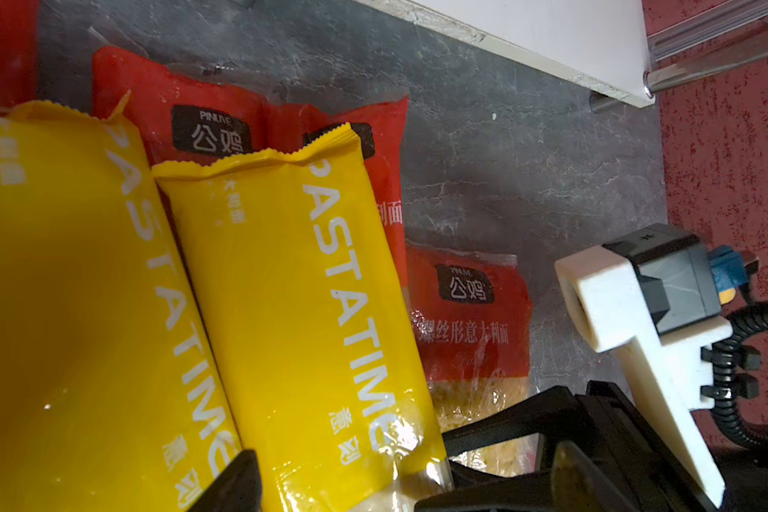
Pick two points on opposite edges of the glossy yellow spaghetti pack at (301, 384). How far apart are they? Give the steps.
Physical size ≈ 8.1 cm
Edge pixels: (231, 405), (416, 352)
Apparent size = √((416 - 231)² + (405 - 352)²) = 192 px
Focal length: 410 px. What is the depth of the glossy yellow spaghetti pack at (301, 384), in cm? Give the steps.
Depth = focal length × physical size / apparent size = 410 × 8.1 / 192 = 17.3 cm
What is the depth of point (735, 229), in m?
0.650
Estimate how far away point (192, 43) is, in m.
0.220
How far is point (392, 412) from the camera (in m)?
0.184
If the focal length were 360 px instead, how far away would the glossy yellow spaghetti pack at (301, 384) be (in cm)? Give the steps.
Depth = focal length × physical size / apparent size = 360 × 8.1 / 192 = 15.2 cm
